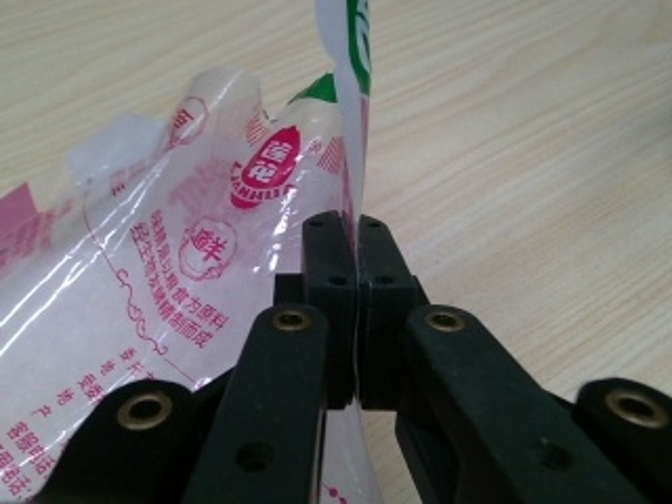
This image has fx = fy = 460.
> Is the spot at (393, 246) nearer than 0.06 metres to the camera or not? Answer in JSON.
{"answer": false}
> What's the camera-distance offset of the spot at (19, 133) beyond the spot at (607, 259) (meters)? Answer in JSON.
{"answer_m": 0.025}
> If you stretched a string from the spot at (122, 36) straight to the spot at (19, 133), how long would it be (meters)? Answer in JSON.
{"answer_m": 0.075}
